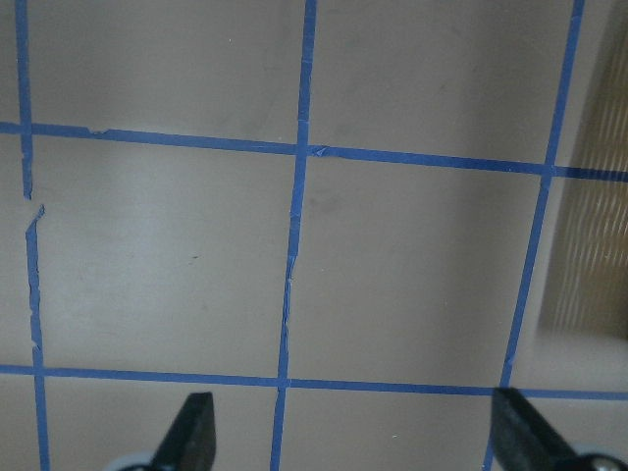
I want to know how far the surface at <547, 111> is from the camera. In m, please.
About 0.42 metres.
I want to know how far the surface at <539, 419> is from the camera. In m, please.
About 0.12 metres.
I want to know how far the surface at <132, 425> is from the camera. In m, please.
About 0.48 metres.
